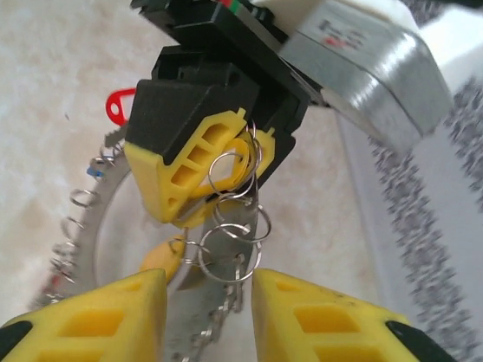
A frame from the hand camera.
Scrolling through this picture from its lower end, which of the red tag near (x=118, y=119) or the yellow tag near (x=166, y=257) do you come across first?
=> the yellow tag
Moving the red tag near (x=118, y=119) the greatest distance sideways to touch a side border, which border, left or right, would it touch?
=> right
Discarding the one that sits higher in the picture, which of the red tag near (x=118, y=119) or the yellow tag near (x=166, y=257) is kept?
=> the yellow tag
